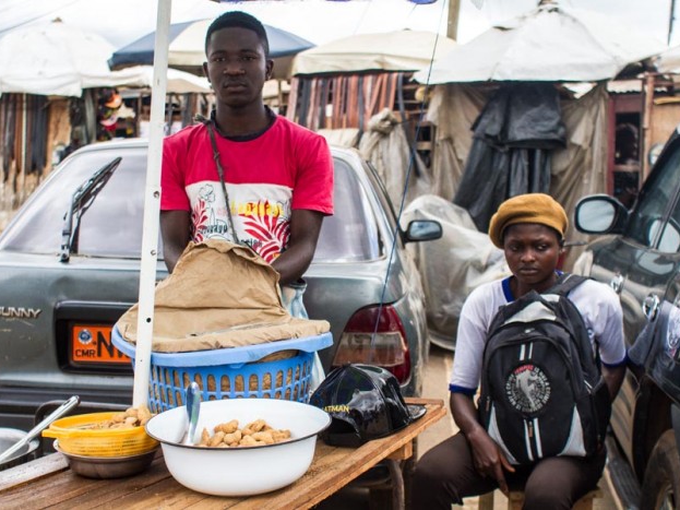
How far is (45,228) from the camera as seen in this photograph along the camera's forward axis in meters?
3.85

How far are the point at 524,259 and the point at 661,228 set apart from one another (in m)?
1.13

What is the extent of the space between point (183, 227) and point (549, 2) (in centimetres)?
838

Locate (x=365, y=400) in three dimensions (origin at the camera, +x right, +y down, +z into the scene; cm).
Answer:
(7, 40, 220)

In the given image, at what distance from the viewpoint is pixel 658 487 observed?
8.71 feet

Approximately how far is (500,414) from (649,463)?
58 cm

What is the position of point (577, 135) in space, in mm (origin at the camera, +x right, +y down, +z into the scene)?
(2775, -1388, 9326)

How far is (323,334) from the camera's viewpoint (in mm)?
2305

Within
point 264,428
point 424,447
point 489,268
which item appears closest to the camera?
point 264,428

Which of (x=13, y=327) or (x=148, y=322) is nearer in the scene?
(x=148, y=322)

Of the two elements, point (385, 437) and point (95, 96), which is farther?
point (95, 96)

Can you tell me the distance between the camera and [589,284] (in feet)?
9.30

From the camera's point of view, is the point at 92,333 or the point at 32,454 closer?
the point at 32,454

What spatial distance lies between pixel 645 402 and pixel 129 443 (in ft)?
6.04

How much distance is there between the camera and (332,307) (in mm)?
3189

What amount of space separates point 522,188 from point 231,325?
7428mm

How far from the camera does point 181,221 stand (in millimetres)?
2813

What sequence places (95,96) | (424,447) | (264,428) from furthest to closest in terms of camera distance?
(95,96), (424,447), (264,428)

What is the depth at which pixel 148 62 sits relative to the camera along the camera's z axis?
42.8 ft

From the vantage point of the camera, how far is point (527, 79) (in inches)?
351

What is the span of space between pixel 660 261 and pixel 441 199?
5.81 m

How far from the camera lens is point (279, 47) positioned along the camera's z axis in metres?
12.5

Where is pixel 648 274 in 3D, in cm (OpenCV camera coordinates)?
(122, 8, 316)
